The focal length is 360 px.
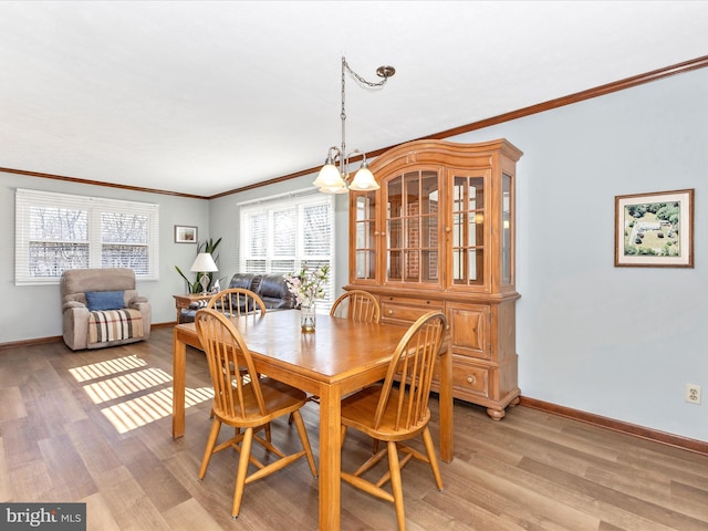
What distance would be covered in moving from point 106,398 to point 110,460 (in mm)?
1180

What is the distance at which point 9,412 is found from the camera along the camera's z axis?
2.85 m

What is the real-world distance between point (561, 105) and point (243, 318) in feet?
9.78

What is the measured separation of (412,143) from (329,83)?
97cm

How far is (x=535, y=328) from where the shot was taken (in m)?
3.00

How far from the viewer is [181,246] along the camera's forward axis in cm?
664

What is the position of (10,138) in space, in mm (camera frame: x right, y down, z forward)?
(-3494, -1288, 3662)

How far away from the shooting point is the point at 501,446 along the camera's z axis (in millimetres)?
2373

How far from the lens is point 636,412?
2.53 metres

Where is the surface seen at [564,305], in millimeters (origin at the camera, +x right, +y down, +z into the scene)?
(1664, 319, 2844)

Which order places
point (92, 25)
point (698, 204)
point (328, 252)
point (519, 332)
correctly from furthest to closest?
1. point (328, 252)
2. point (519, 332)
3. point (698, 204)
4. point (92, 25)

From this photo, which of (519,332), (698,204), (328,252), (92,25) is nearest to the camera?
(92,25)

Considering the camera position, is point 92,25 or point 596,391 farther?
point 596,391

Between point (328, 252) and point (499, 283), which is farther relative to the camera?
point (328, 252)

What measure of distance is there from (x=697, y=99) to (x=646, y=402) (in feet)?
6.67

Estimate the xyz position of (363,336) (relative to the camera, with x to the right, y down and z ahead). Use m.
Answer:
(0.06, 0.43, 2.16)

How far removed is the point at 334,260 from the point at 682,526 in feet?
12.2

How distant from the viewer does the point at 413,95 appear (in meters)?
2.77

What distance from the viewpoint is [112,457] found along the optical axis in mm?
2227

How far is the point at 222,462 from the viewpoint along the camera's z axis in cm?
217

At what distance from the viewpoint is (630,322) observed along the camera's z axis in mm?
2559

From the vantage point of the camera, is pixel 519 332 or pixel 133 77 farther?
pixel 519 332

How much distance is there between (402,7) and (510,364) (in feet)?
8.55
